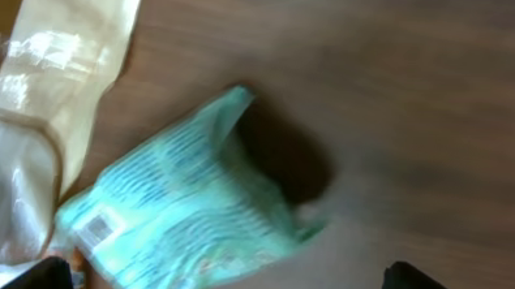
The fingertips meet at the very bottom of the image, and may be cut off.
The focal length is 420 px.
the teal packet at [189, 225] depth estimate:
175 mm
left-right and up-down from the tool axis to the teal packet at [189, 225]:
Left 20 mm and down 39 mm
